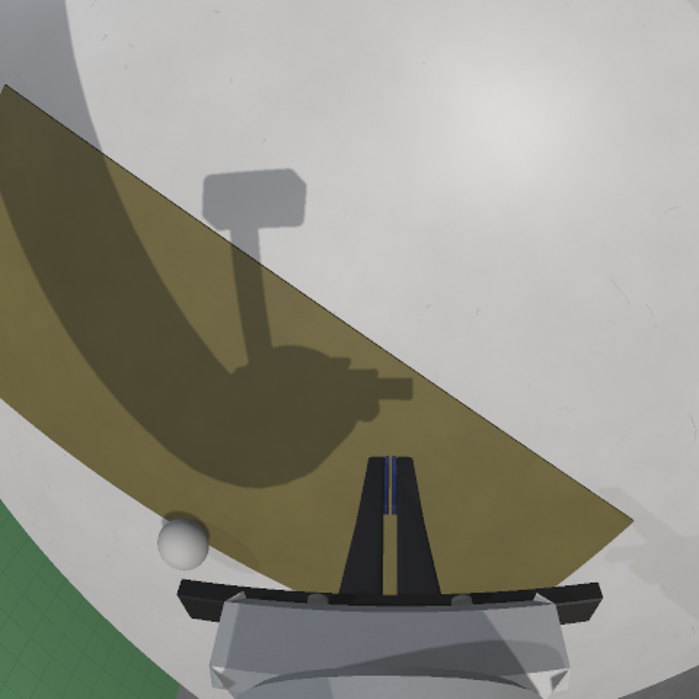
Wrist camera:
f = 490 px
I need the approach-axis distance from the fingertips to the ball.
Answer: 7.2 centimetres
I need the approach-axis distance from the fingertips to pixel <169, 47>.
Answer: 14.8 centimetres
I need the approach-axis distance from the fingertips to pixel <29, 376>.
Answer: 12.0 centimetres
